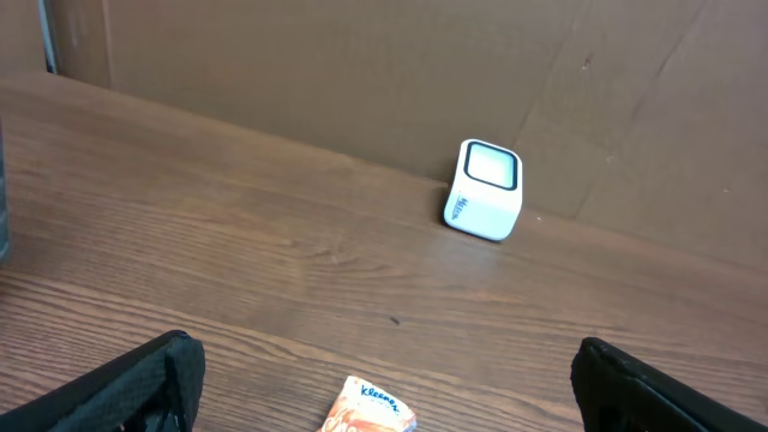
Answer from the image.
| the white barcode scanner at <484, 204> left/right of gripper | right |
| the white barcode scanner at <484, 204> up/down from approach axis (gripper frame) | 0.127 m down |
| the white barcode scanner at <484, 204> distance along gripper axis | 0.371 m |
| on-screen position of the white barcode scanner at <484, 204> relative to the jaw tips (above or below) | above |
